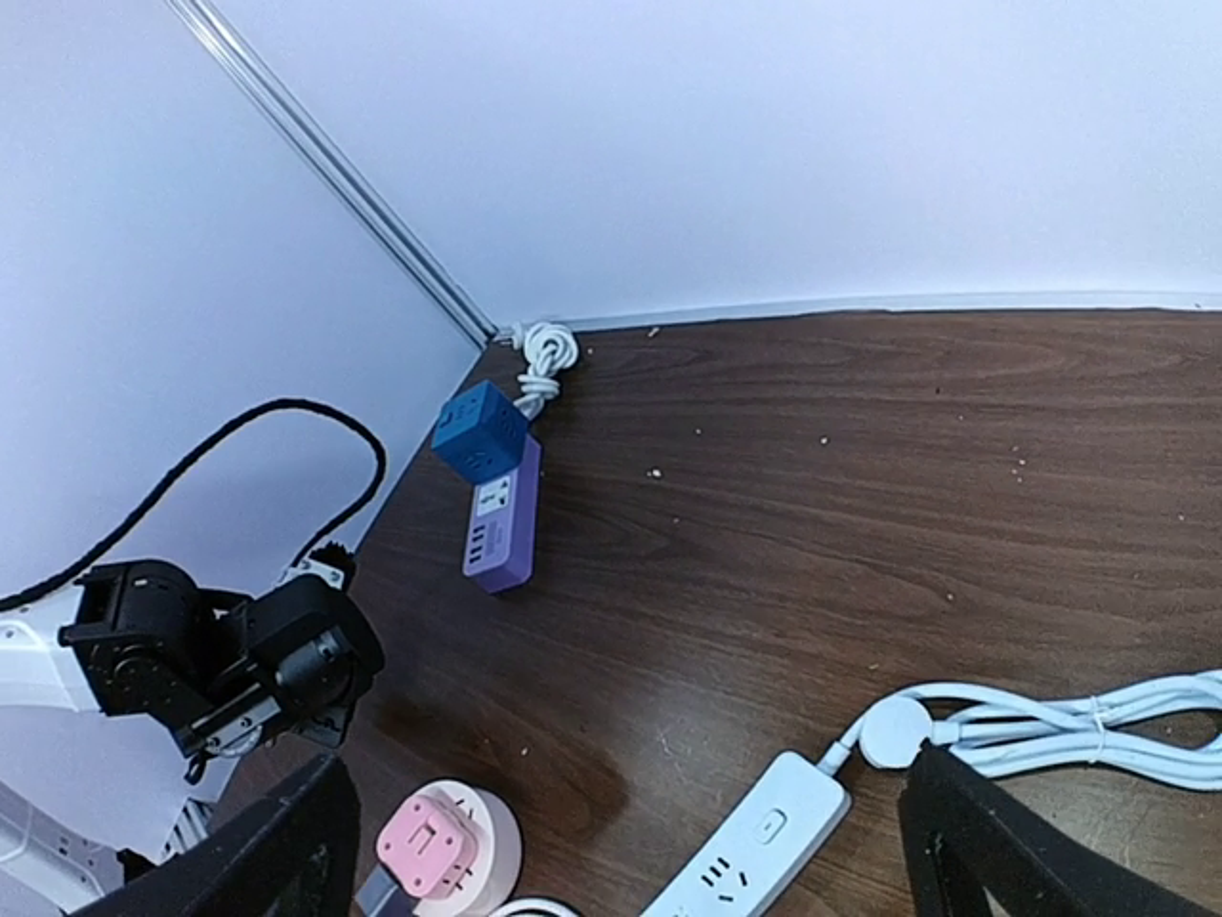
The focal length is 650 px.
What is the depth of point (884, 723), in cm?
27.7
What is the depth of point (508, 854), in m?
0.354
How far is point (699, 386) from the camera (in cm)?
55.6
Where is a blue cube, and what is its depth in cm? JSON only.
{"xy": [482, 428], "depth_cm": 53.5}
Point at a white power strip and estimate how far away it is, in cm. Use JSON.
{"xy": [795, 803], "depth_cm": 28.2}
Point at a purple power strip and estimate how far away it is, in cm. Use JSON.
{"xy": [499, 558], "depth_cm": 50.9}
